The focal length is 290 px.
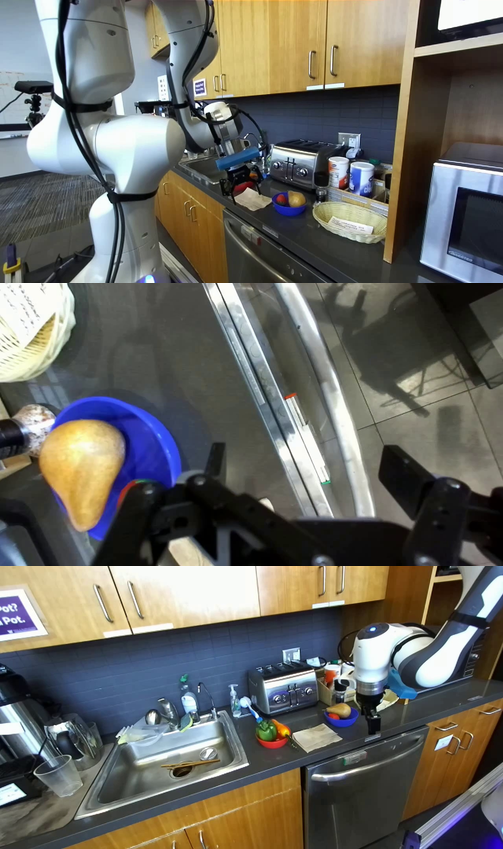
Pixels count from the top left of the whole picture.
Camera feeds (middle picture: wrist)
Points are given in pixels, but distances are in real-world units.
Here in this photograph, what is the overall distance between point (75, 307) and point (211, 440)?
193 millimetres

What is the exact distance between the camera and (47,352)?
243 millimetres

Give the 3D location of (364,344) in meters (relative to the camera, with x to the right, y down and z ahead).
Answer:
(0.402, -0.287, 1.024)

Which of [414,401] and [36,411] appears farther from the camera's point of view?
[414,401]

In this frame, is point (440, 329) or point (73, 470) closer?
point (73, 470)

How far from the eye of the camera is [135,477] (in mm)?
303

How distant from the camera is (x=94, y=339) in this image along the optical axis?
291mm

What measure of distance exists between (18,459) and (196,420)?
0.230 meters

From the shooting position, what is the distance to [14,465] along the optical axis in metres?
0.335

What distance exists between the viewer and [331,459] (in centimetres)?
33.8

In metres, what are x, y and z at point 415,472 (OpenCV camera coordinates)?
(0.073, 0.021, 0.129)

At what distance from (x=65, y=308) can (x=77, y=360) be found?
75mm

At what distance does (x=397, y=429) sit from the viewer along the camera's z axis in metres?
1.047

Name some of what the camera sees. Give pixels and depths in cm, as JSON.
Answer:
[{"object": "bowl", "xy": [145, 448], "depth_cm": 29.3}, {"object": "pear", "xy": [84, 459], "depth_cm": 24.4}]

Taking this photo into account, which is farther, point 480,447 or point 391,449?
point 480,447

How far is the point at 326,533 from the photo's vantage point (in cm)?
8.8

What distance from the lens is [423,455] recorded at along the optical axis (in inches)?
40.94

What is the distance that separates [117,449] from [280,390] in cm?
16.6
